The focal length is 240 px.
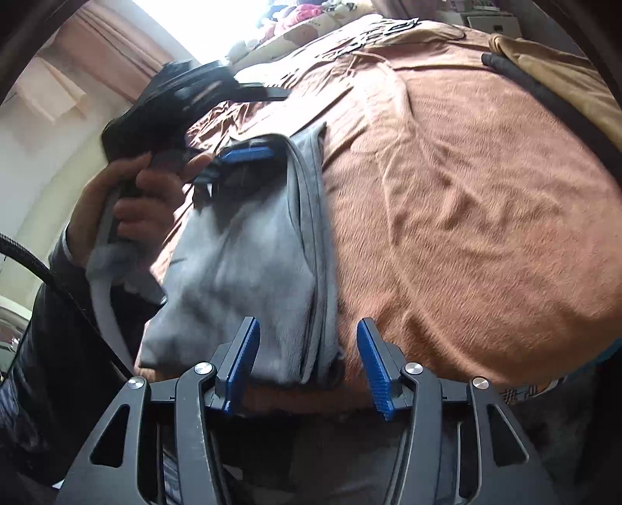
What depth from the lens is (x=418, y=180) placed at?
220 millimetres

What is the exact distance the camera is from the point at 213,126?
2.533 feet

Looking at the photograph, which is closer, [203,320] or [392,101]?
[203,320]

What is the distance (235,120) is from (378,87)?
1.599 feet

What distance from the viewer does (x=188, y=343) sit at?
234 mm

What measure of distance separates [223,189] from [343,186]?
6.11 inches

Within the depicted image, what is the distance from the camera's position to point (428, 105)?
276mm

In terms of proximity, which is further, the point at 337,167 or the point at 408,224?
the point at 337,167

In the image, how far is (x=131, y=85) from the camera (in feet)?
3.73

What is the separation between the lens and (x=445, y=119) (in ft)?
0.80

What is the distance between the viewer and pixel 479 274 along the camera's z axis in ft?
0.49

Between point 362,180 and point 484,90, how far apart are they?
0.853ft

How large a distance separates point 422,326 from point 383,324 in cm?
2.9

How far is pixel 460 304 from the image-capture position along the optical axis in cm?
14.8

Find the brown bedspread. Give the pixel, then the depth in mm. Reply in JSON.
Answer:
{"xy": [467, 218], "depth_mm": 175}

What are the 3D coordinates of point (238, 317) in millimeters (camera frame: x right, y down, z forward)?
(-63, 51, 221)

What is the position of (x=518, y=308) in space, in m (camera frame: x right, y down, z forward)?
(0.144, 0.032, 0.122)
